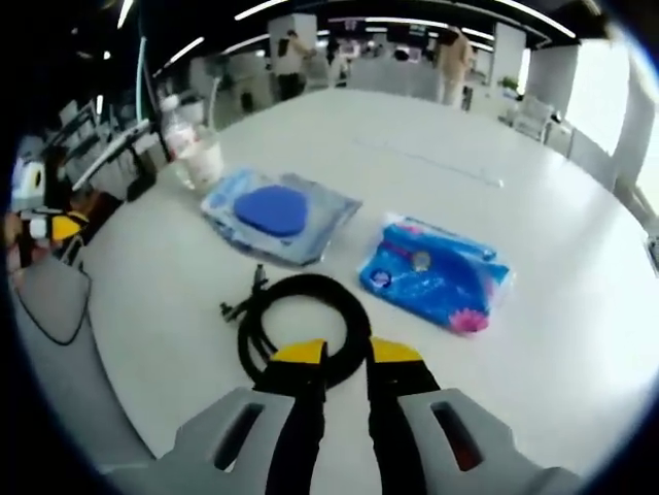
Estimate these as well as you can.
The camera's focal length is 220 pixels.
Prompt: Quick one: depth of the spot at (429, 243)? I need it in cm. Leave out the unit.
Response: 18.9

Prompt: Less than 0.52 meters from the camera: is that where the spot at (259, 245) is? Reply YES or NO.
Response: YES

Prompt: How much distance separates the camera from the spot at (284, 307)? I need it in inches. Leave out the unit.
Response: 7.2

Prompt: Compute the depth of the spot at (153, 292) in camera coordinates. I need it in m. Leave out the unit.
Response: 0.189

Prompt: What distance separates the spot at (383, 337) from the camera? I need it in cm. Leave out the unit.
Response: 16.2

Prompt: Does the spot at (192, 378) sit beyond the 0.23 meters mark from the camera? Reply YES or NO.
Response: NO

